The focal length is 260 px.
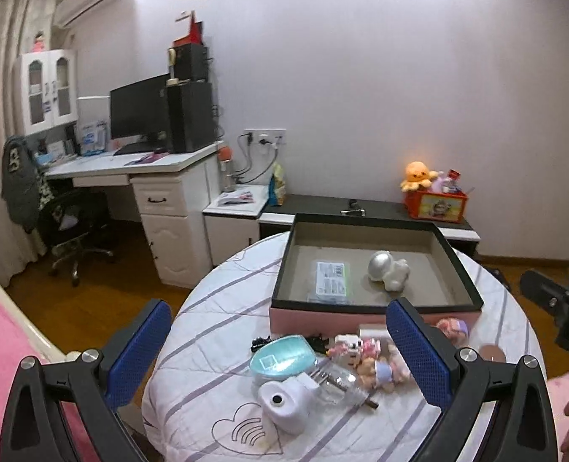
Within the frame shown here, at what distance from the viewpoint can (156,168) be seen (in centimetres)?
105.7

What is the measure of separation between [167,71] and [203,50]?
0.39 metres

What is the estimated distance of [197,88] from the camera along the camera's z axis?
3.751 ft

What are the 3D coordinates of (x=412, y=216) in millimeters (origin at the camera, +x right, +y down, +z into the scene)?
(696, -73, 1295)

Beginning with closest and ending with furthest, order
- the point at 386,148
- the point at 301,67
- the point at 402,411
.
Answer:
the point at 402,411, the point at 301,67, the point at 386,148

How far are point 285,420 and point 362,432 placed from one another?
85 mm

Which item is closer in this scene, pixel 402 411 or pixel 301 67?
pixel 402 411

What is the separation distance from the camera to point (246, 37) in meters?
1.17

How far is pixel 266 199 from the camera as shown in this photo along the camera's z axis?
1405 millimetres

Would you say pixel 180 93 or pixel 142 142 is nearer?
pixel 180 93

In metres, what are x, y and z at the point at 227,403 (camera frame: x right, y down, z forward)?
(-0.058, 0.182, 0.225)

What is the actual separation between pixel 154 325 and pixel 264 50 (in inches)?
60.18

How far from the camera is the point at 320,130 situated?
4.508ft

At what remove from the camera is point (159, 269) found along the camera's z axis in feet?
4.53

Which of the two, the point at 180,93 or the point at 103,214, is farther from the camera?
the point at 103,214

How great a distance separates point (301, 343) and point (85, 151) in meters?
2.31

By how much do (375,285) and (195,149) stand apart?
1165 mm

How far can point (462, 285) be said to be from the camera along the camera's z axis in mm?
323

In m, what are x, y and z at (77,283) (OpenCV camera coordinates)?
(-1.398, 0.369, 1.328)

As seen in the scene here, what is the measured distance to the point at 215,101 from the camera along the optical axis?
4.559 ft

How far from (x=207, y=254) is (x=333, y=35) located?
1.42m

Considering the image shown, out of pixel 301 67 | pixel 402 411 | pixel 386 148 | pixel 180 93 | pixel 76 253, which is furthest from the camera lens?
pixel 76 253

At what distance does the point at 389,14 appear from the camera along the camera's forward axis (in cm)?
96.5
